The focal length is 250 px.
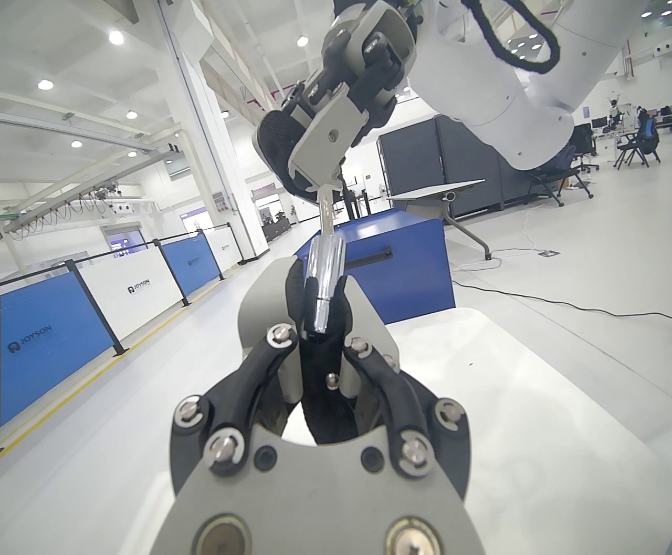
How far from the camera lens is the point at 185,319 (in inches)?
137.56

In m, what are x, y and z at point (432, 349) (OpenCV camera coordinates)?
(0.219, 0.132, 0.492)

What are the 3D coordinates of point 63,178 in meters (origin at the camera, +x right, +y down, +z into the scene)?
(-5.626, -2.258, 5.052)

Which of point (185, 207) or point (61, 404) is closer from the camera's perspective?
point (61, 404)

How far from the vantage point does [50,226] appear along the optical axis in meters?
4.415

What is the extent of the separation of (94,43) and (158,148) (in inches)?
88.53

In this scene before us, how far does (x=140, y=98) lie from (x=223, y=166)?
6.269 feet

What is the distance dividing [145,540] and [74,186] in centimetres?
745.6

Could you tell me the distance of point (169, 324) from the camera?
3.562 metres

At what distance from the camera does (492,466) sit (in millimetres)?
267

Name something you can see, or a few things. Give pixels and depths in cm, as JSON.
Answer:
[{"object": "lock", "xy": [326, 259], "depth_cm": 12.3}, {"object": "flat metal key", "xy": [326, 206], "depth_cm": 13.9}]

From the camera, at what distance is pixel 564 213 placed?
282.7 cm

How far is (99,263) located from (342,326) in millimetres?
3980

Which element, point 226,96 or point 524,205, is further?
point 226,96

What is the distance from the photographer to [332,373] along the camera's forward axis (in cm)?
10.3

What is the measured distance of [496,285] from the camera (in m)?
1.856

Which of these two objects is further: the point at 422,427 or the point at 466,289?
the point at 466,289

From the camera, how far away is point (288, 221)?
7.771 m
